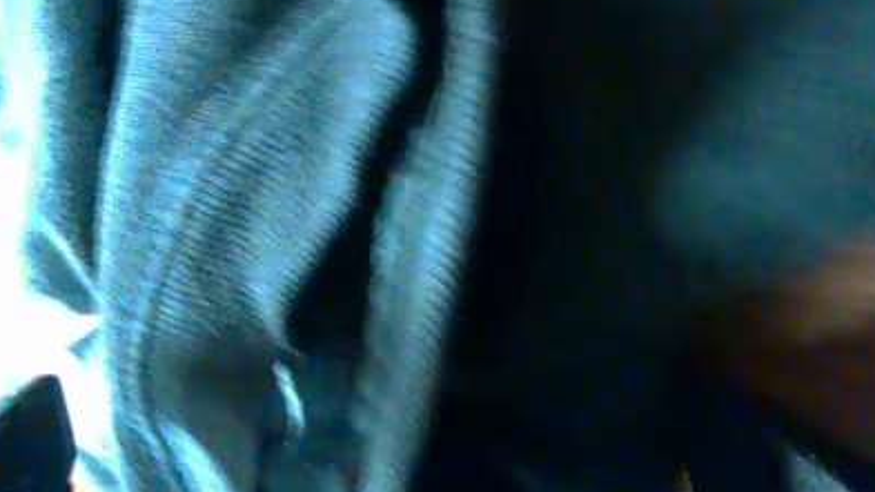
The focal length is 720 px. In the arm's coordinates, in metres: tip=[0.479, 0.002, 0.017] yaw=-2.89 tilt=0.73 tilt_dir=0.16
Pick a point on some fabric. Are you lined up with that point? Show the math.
Fabric: at (446, 50)
Spot straight below the gripper: (407, 406)
Offset right in the image: about -0.001 m
Offset up in the image: about 0.047 m
Image right, in the arm's axes = (cos(yaw), sin(yaw)) = (cos(-2.89), sin(-2.89)) = (-0.969, -0.249)
Image up, in the arm's axes = (-sin(yaw), cos(yaw)) = (0.249, -0.969)
Move = offset right * image right + offset up * image up = -0.001 * (-0.969, -0.249) + 0.047 * (0.249, -0.969) = (0.013, -0.045) m
Goal = tip + move = (0.479, 0.002) + (0.013, -0.045) = (0.492, -0.043) m
Length of the move = sqrt(0.013^2 + (-0.045)^2) = 0.047 m
Lined up (within 0.02 m)? 0.047 >= 0.02, so no
